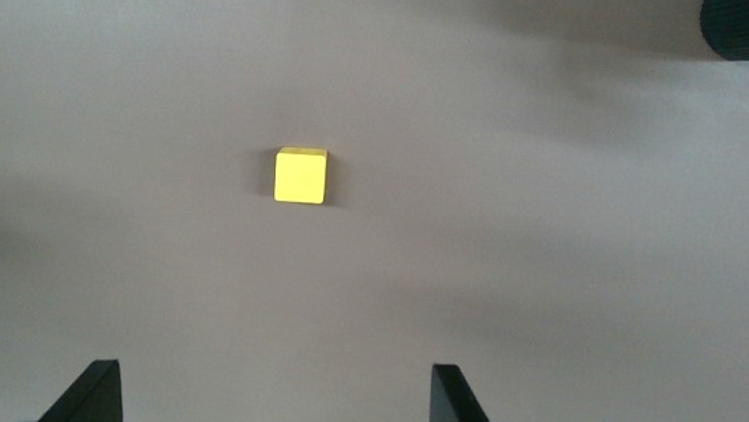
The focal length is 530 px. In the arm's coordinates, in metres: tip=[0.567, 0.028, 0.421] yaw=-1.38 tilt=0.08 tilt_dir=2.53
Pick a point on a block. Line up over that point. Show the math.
Block: at (299, 175)
Where the gripper would land: (323, 180)
Error right in the image ≈ -0.024 m
Error up in the image ≈ 0.005 m
Image right, in the arm's axes = (cos(yaw), sin(yaw)) = (cos(-1.38), sin(-1.38)) = (0.190, -0.982)
Image up, in the arm's axes = (-sin(yaw), cos(yaw)) = (0.982, 0.190)
Move = error right × image right + error up × image up = -0.024 × (0.190, -0.982) + 0.005 × (0.982, 0.190) = (0.000, 0.025) m
Target = tip + move = (0.567, 0.028) + (0.000, 0.025) = (0.567, 0.053) m
Length of the move = √(0.000² + 0.025²) = 0.025 m
Lined up to begin with (within 0.02 m)? 0.025 ≥ 0.02, so no
